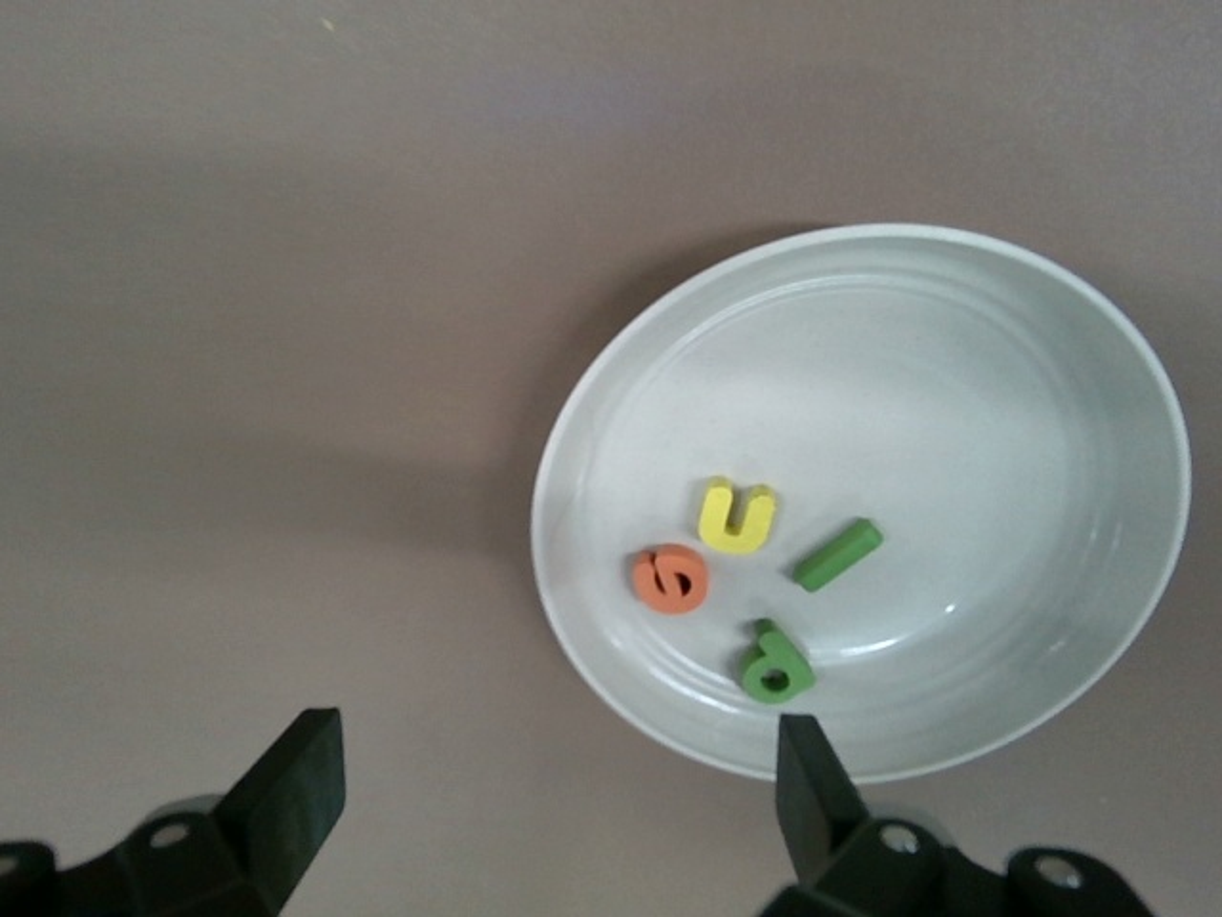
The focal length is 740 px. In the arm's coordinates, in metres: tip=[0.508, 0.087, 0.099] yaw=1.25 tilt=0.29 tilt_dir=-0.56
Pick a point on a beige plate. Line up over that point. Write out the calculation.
Beige plate: at (993, 344)
Spot straight below the gripper: (600, 528)
Error right in the picture ≈ 0.117 m
Error up in the picture ≈ 0.065 m
Picture right, in the arm's axes = (cos(yaw), sin(yaw)) = (cos(1.25), sin(1.25)) = (0.315, 0.949)
Picture up, in the arm's axes = (-sin(yaw), cos(yaw)) = (-0.949, 0.315)
Move = error right × picture right + error up × picture up = 0.117 × (0.315, 0.949) + 0.065 × (-0.949, 0.315) = (-0.025, 0.132) m
Goal = tip + move = (0.508, 0.087) + (-0.025, 0.132) = (0.483, 0.219) m
Length of the move = √((-0.025)² + 0.132²) = 0.134 m
Lined up to begin with (within 0.02 m)? 0.134 ≥ 0.02, so no
